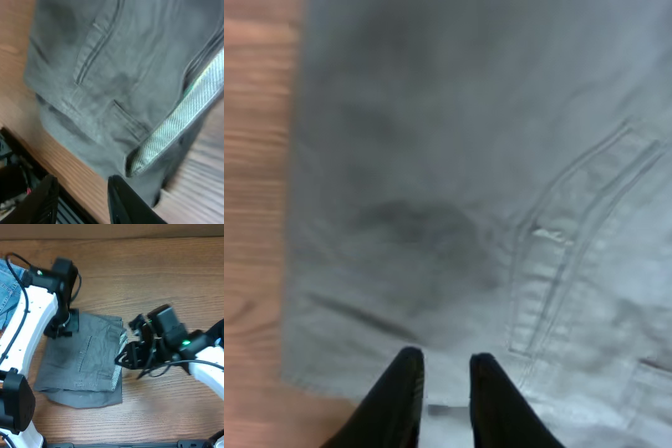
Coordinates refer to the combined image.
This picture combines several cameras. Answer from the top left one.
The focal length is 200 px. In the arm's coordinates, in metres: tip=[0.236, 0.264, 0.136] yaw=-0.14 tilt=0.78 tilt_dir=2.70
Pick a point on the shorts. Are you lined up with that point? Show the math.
Shorts: pixel (121, 68)
Where the gripper would land if lowered vertically: (179, 126)
Error right in the image ~ -0.077 m
Error up in the image ~ 0.053 m
Image right, in the arm's axes = (cos(yaw), sin(yaw)) = (cos(-0.14), sin(-0.14)) = (0.990, -0.140)
Image up, in the arm's axes = (-sin(yaw), cos(yaw)) = (0.140, 0.990)
Move = error right * image right + error up * image up = -0.077 * (0.990, -0.140) + 0.053 * (0.140, 0.990) = (-0.069, 0.063) m
New position = tip + move = (0.236, 0.264) + (-0.069, 0.063) = (0.167, 0.327) m
Distance to move = sqrt((-0.069)**2 + 0.063**2) = 0.093 m
Lined up (within 0.02 m)? 0.093 >= 0.02, so no
